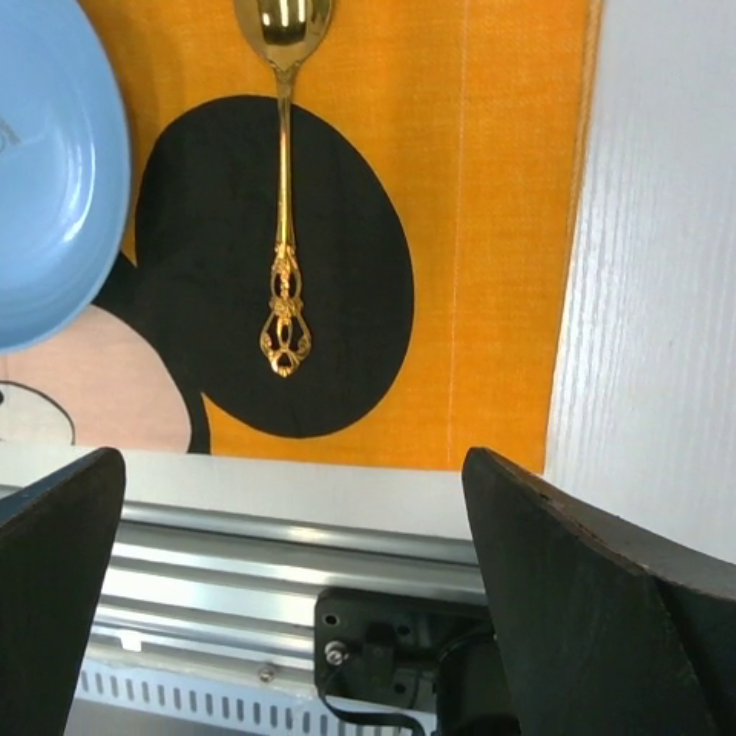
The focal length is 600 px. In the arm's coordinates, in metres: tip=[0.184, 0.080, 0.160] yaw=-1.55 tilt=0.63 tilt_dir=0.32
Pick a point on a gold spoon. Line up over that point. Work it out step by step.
Gold spoon: pixel (284, 31)
Going straight down, the gripper lands at: (361, 334)
Offset right in the picture ≈ -0.033 m
Offset up in the picture ≈ 0.129 m
Picture right, in the arm's axes = (cos(yaw), sin(yaw)) = (cos(-1.55), sin(-1.55)) = (0.021, -1.000)
Picture up, in the arm's axes = (-sin(yaw), cos(yaw)) = (1.000, 0.021)
Move = offset right × picture right + offset up × picture up = -0.033 × (0.021, -1.000) + 0.129 × (1.000, 0.021) = (0.128, 0.036) m
Goal = tip + move = (0.184, 0.080) + (0.128, 0.036) = (0.312, 0.116) m
Length of the move = √(0.128² + 0.036²) = 0.133 m
Lined up already (within 0.02 m)? 0.133 ≥ 0.02, so no
